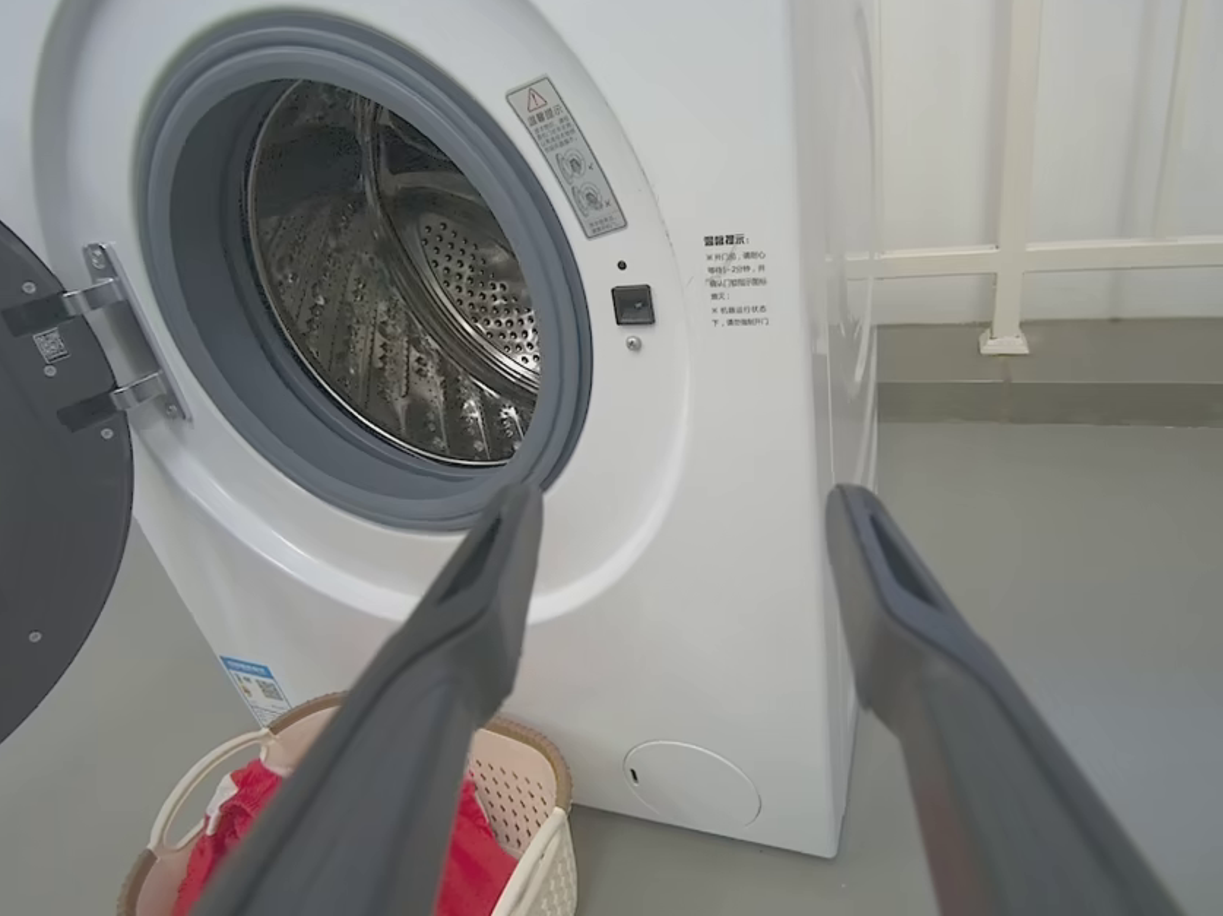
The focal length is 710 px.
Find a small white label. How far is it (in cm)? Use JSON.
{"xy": [737, 275], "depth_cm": 31.9}
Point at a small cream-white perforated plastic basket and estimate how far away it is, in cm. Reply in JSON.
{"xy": [516, 764], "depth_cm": 49.7}
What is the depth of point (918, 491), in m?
0.894
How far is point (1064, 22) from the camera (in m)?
0.876
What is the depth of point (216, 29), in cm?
36.8
